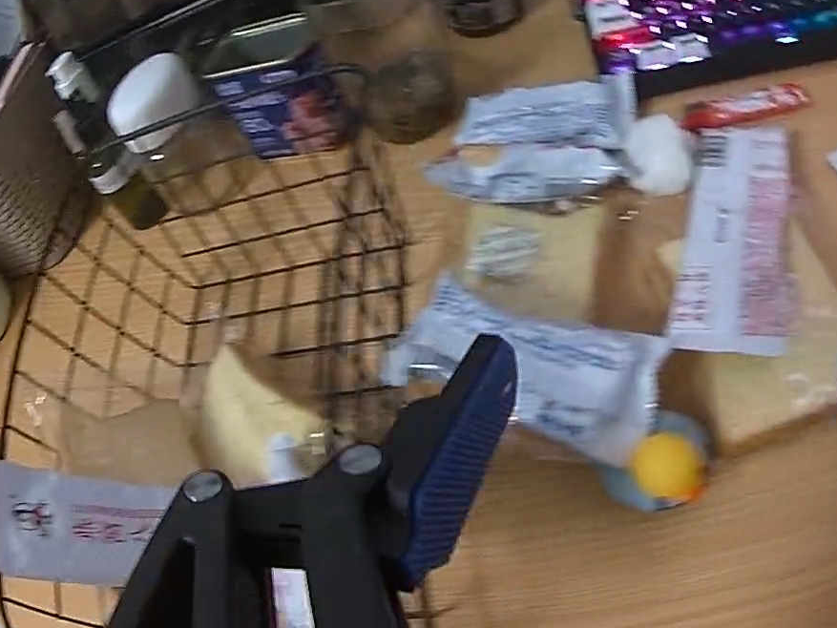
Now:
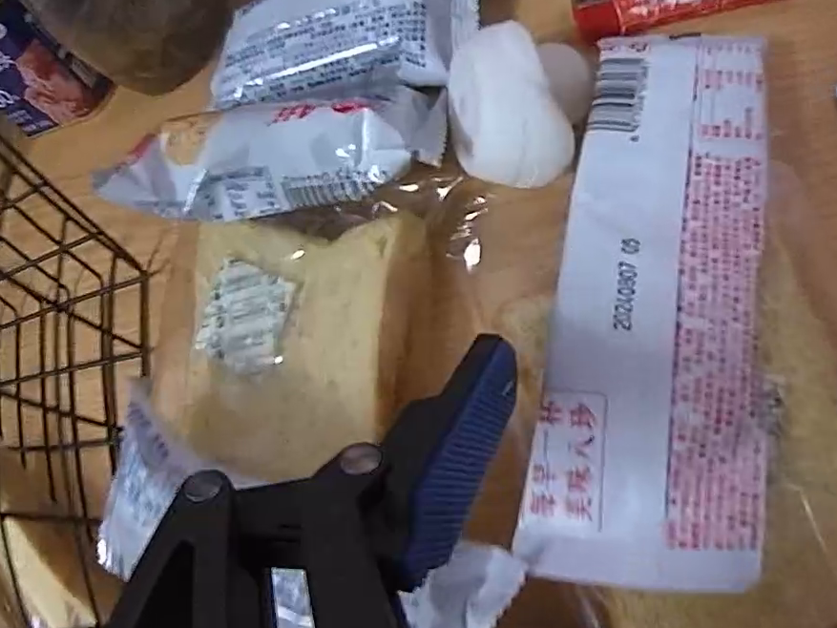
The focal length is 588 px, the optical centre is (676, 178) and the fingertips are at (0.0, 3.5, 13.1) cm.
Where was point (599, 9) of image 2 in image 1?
[699, 114]
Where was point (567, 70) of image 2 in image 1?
[690, 139]
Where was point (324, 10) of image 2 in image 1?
[547, 103]
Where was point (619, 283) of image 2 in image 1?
[718, 225]
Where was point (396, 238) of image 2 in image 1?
[603, 214]
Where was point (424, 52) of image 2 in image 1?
[608, 129]
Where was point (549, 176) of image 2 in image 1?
[682, 188]
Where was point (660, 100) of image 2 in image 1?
[736, 153]
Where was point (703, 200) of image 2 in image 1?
[757, 195]
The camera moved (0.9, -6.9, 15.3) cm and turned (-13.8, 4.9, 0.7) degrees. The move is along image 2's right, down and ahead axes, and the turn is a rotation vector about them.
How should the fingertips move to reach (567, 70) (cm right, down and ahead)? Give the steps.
Same point in image 1: (690, 139)
Lens distortion: small
Without the rotation = (690, 139) rotated by (13.8, -4.9, -0.7) degrees = (637, -9)
Shift in y = -9 − 70 = -79 px
Pixels from centre = -9 − 178 = -187 px
Depth = (focal length × move down − pixels from centre × move ahead) ÷ shift = (588 × (-6.9) − (-187) × 15.3) ÷ (-79) = (-4057.2 − (-2861.1)) ÷ (-79) = -1196.1 ÷ (-79) = 15.1 cm
Right of the camera = (x − centre x) × depth ÷ focal length = (567 − 676) × 15.1 ÷ 588 = -2.8 cm
Down from the camera = (y − centre y) × depth ÷ focal length = (70 − 178) × 15.1 ÷ 588 = -2.8 cm
From the fingertips = (right, down, depth) − fingertips = (-2.8, -2.8, 15.1) − (0.0, 3.5, 13.1) = (-2.8, -6.3, 2.0) cm
If I closed now, would that point be between the fingertips? no
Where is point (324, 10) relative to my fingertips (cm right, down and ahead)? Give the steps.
Same point in image 1: (547, 103)
Lens distortion: too large to triangulate
Depth ≈ 16.1 cm
Right of the camera ≈ -11.5 cm
Down from the camera ≈ -5.5 cm
From the fingertips = (right, down, depth) − fingertips = (-11.5, -5.5, 16.1) − (0.0, 3.5, 13.1) = (-11.5, -9.0, 3.0) cm
If I closed now, would that point be between the fingertips? no
